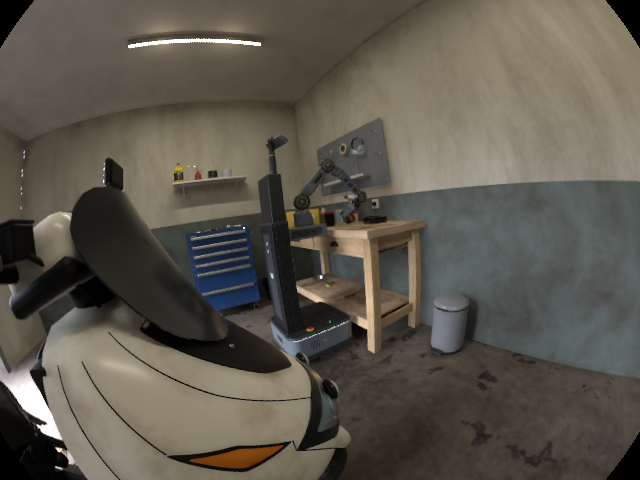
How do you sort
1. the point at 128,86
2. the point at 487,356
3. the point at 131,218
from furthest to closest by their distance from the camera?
the point at 128,86, the point at 487,356, the point at 131,218

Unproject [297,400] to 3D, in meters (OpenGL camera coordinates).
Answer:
(-0.035, -0.252, -0.289)

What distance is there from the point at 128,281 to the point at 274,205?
117.3 cm

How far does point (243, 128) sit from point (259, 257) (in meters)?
1.747

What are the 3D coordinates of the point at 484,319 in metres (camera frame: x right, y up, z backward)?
(1.146, -0.554, -1.205)

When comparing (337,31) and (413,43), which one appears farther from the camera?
(337,31)

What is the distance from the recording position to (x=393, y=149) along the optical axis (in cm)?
170.3

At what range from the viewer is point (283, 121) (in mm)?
2911

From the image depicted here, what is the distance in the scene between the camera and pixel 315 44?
1608mm

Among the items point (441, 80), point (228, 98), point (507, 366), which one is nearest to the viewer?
point (507, 366)

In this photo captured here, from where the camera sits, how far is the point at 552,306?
77.1 centimetres

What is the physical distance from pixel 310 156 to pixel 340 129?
716 millimetres

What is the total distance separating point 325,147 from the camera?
8.145 ft

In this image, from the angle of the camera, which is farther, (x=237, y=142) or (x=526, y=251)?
(x=237, y=142)

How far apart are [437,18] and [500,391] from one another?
99.08 inches

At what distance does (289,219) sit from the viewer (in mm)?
2106

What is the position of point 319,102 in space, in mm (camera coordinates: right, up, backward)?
(-6, 1718, -2450)

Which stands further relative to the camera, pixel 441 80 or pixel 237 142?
pixel 237 142

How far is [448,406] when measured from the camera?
31.35 inches

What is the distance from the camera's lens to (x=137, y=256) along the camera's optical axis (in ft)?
0.695

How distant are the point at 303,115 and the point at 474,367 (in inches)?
131.70

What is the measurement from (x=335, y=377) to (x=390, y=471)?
733 millimetres

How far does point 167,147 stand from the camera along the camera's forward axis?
214.5cm
